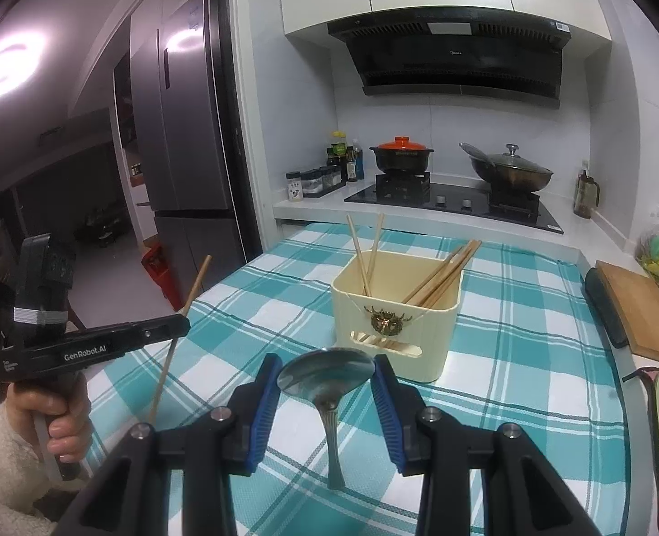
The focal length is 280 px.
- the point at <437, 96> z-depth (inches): 39.8
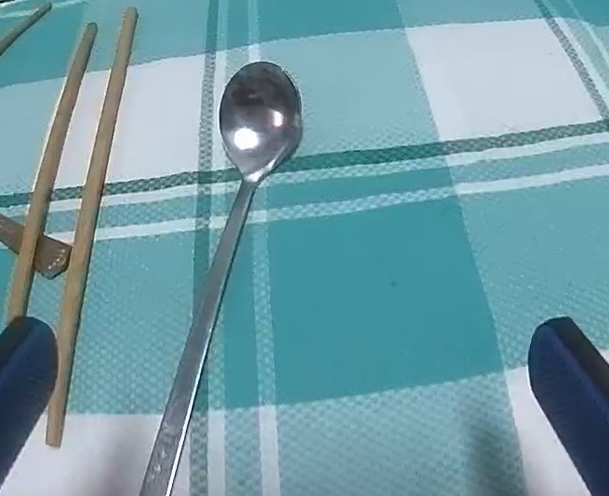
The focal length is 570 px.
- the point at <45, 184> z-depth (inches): 8.9
